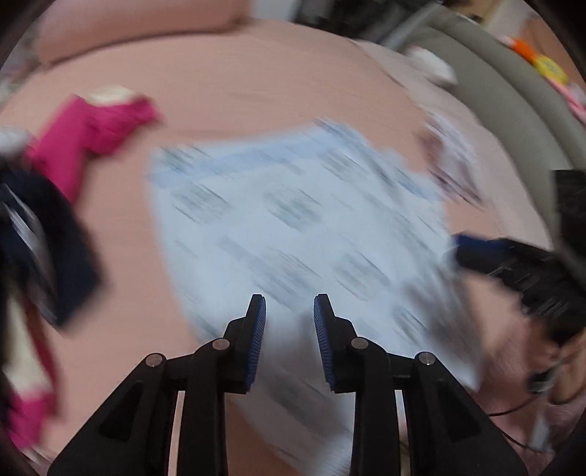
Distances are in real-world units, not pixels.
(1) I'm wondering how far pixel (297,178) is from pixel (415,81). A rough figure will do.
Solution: Roughly 78 centimeters
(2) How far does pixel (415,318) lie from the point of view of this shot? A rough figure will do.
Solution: Roughly 20 centimeters
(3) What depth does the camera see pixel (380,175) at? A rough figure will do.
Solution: Roughly 28 centimeters
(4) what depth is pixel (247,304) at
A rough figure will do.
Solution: Roughly 16 centimeters
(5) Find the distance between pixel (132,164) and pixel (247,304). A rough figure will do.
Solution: Roughly 18 centimeters
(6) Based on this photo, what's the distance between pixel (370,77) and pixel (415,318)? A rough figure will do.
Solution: Roughly 65 centimeters
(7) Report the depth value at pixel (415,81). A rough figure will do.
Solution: Roughly 57 centimeters
